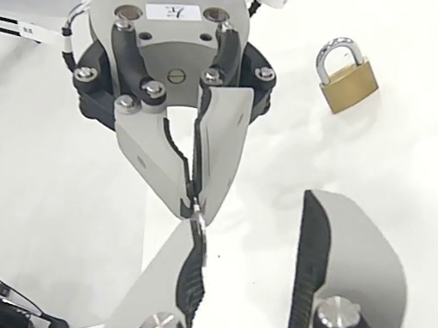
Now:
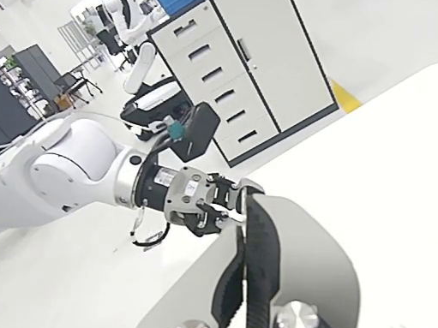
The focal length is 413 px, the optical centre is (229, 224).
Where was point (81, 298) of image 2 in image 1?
[84, 137]
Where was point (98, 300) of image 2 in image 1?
[101, 140]
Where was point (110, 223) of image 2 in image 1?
hidden
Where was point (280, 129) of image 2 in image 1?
out of view
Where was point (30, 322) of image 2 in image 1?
[33, 159]
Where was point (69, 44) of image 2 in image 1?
out of view
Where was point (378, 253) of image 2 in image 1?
out of view
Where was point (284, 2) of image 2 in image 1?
out of view
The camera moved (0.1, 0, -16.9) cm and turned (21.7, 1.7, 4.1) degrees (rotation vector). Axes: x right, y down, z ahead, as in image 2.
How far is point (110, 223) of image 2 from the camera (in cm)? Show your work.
Same point in image 1: hidden, so can't triangulate
Depth by eye ≈ 312.6 cm
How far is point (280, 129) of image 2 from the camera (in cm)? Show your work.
Same point in image 1: out of view, so can't triangulate
Depth by eye ≈ 251.1 cm
